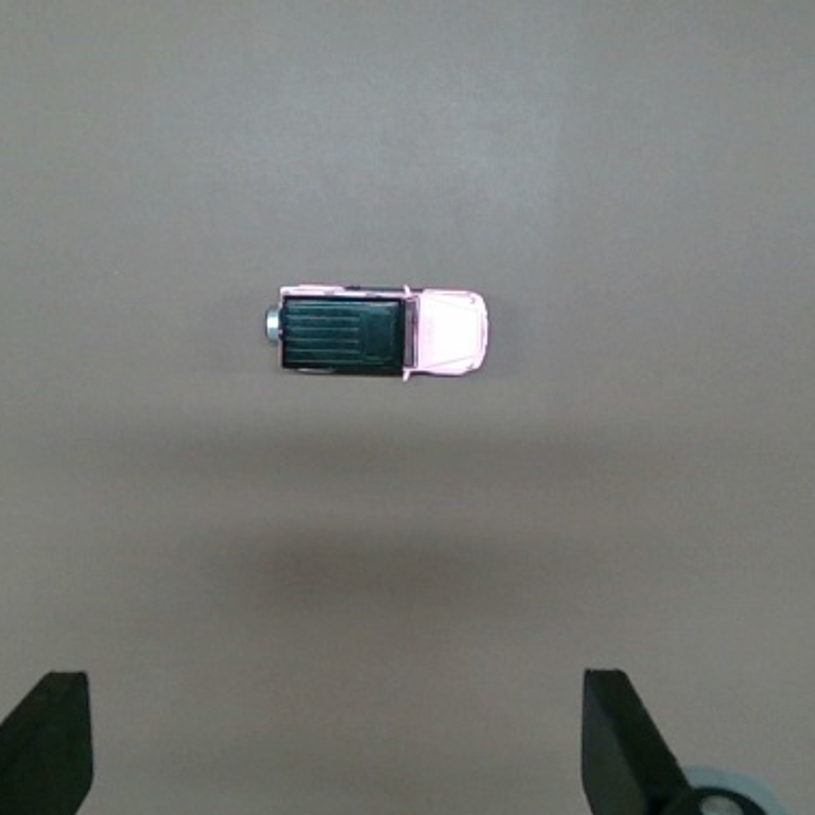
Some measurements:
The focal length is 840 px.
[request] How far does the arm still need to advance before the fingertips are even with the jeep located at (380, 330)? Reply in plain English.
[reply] To be level with the jeep located at (380, 330), the gripper must still advance 31.9 cm.
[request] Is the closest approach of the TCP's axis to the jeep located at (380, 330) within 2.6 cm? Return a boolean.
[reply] False
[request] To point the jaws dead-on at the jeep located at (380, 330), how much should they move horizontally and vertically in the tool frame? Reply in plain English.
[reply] To line the gripper up with the jeep located at (380, 330) in its own frame, it should move 0.4 cm to the right and 5.8 cm up.
